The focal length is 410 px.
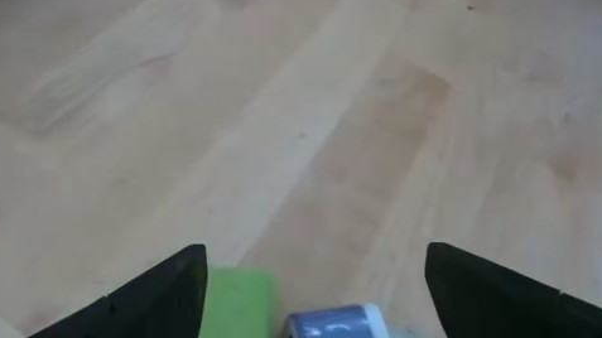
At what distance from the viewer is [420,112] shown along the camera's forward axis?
0.26m

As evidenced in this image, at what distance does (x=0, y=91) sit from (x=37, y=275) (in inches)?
3.93

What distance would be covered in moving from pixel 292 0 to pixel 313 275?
0.629 feet

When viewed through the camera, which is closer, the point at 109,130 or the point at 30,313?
the point at 30,313

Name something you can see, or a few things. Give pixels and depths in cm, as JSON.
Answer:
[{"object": "green-and-white plug", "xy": [236, 320], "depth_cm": 13.7}]

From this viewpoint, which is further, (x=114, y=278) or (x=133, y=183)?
(x=133, y=183)

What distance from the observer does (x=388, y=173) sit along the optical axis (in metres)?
0.23

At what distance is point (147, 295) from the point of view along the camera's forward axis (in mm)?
72

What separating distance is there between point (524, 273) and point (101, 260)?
8.16 inches

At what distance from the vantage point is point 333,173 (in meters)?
0.22

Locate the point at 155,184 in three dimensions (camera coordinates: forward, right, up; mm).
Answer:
(191, -69, -8)

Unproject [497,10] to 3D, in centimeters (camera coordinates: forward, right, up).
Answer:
(34.0, 15.7, 12.6)

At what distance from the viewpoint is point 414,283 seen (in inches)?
7.77

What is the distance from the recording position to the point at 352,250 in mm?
198

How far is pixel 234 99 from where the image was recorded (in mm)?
228

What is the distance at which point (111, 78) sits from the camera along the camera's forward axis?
0.21 m

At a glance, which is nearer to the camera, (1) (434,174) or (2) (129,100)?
(2) (129,100)

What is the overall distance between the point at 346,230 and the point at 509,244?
0.09m
